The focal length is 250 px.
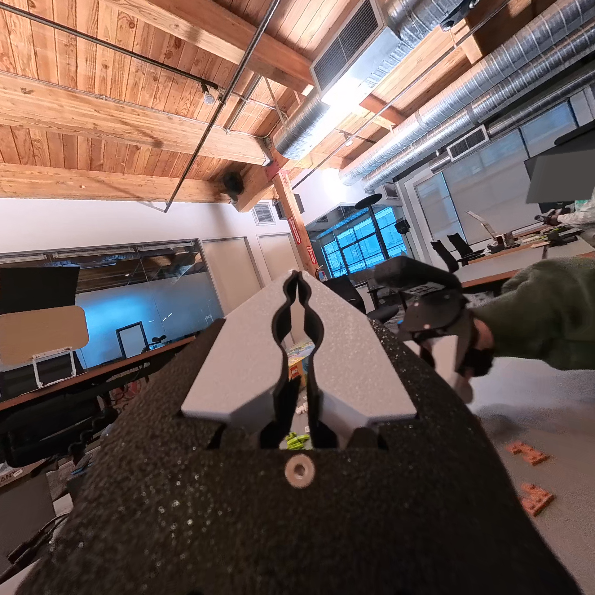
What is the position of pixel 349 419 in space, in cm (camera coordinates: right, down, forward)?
(1.4, 3.2, 6.7)

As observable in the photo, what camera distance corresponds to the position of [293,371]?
0.559 metres

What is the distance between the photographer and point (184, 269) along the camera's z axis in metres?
4.055

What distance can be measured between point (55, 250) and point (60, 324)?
257.5 centimetres

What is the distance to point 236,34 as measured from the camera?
214.9 cm

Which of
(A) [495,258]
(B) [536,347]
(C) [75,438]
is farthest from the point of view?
(A) [495,258]

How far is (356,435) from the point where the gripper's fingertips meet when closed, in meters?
0.106

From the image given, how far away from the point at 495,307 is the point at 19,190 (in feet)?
14.747

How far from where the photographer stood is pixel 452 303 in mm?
285

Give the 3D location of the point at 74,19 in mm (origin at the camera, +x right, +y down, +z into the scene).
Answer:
(-1697, -2112, 1900)

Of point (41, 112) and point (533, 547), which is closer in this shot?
point (533, 547)

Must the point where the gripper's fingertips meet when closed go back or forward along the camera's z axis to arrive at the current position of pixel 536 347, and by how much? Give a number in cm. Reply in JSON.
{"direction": "forward", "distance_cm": 12.6}

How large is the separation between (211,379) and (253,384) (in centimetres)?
1.3

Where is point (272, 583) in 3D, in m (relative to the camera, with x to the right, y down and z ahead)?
(-0.004, 0.043, 0.037)

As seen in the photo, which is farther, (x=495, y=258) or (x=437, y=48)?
(x=437, y=48)

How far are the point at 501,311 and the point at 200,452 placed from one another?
1.146 feet

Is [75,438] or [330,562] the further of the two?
[75,438]

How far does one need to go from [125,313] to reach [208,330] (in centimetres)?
407.1

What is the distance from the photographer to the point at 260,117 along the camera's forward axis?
346.1cm

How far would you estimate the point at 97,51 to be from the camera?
213.9 centimetres

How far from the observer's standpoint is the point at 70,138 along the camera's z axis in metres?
2.823

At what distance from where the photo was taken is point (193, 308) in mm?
4017

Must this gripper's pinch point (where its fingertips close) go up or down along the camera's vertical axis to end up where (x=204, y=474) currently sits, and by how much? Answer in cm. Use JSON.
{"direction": "down", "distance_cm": 5.0}

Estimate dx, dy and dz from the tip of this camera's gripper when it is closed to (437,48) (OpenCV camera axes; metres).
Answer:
(1.872, -3.313, 3.180)

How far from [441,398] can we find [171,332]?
13.677 ft

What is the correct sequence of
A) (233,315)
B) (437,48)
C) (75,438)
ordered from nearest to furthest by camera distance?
(233,315) < (75,438) < (437,48)

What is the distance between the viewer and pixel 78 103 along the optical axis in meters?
2.373
